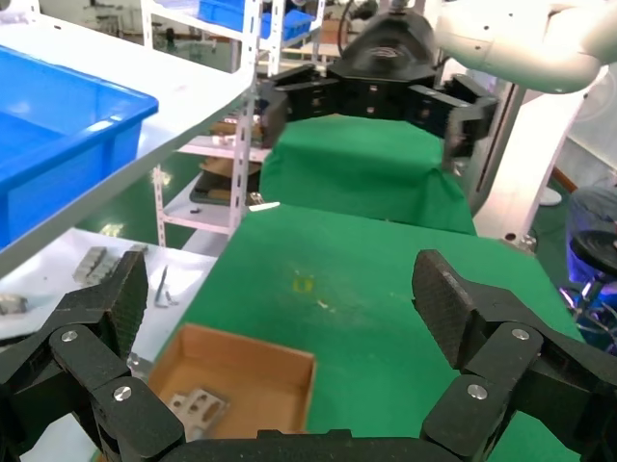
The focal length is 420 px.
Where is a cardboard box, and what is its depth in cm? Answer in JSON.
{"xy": [255, 372], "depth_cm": 55.0}
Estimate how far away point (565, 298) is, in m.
1.974
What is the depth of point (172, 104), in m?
0.622
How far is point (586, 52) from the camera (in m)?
0.477
